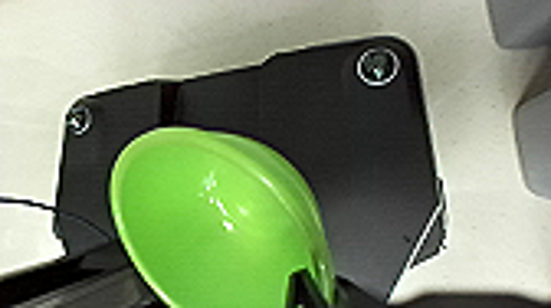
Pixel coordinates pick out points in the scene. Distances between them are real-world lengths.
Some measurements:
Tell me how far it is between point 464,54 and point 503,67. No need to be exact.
8 centimetres.

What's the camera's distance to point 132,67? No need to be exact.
89 centimetres.

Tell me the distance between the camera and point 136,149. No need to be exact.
15 centimetres.

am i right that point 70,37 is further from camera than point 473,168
Yes.

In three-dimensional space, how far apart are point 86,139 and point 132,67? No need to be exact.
41 centimetres.

